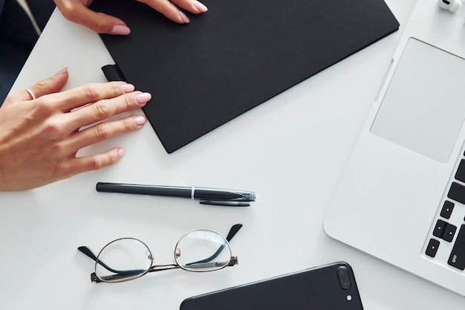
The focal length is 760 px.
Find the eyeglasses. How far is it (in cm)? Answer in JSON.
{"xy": [142, 258], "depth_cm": 67.7}
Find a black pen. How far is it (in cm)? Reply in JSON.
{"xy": [183, 192], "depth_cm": 68.2}
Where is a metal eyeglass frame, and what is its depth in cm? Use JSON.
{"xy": [157, 267], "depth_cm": 67.7}
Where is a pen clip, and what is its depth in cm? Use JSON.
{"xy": [224, 203], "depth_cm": 68.5}
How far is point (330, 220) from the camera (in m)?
0.680
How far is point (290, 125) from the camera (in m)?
0.703
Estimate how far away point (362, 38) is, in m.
0.706
